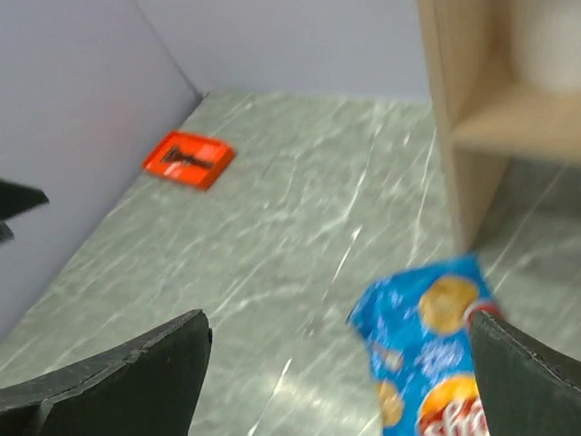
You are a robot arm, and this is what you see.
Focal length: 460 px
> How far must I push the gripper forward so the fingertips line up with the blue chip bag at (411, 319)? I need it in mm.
204 millimeters
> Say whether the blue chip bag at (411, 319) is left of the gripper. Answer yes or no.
No
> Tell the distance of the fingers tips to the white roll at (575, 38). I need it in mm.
347 millimeters
